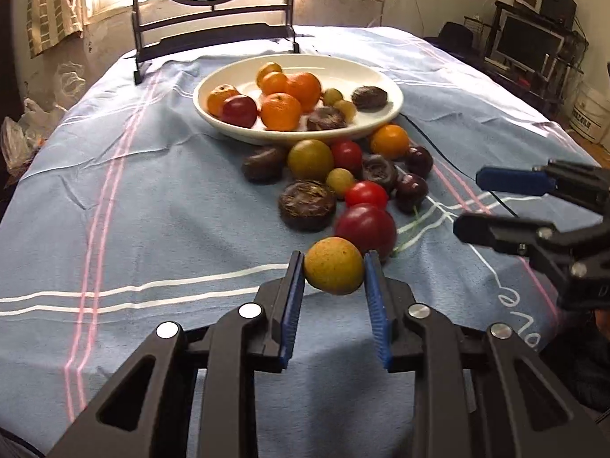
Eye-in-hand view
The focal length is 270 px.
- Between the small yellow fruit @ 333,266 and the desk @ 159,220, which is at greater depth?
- The desk
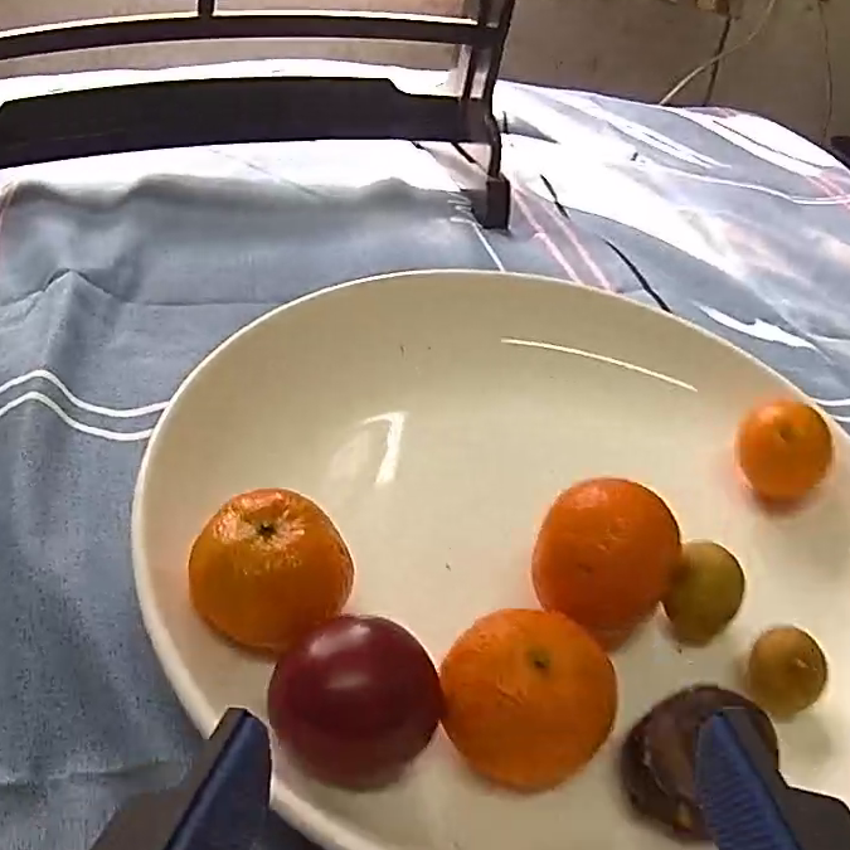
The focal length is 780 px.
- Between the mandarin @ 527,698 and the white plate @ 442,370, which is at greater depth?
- The white plate
